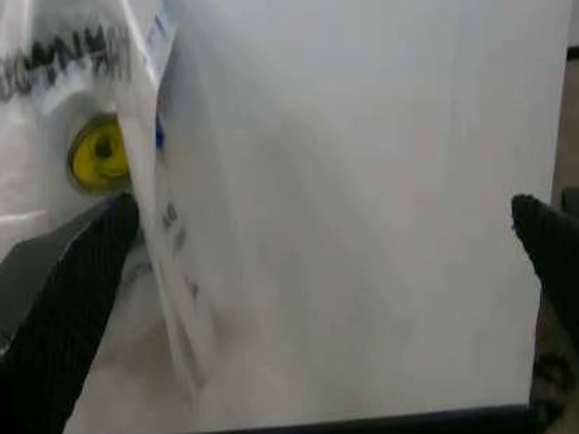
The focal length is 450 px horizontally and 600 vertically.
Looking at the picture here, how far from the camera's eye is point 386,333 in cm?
58.0

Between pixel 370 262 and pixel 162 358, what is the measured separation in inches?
11.08

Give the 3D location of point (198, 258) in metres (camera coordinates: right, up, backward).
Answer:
(-0.111, -0.037, -0.545)

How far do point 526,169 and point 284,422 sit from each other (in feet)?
1.266

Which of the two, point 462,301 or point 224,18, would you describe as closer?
point 224,18

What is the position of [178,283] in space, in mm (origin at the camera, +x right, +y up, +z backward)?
(-112, -50, -453)

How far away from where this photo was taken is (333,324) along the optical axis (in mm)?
575

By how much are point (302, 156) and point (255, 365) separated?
219 millimetres

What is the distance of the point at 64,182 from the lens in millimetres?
464

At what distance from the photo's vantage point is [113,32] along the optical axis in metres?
0.395

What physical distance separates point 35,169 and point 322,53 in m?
0.312

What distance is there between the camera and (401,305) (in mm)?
569

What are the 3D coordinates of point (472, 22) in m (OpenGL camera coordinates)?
(0.192, 0.153, -0.475)

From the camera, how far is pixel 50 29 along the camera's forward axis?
0.434 m

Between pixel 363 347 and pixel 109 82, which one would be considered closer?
pixel 109 82

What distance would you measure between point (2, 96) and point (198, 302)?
259 millimetres

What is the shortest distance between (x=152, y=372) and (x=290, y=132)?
11.78 inches

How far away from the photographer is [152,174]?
0.375 meters

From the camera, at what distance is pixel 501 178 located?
525 mm

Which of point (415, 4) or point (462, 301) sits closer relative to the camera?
point (415, 4)

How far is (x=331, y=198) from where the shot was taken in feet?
1.729
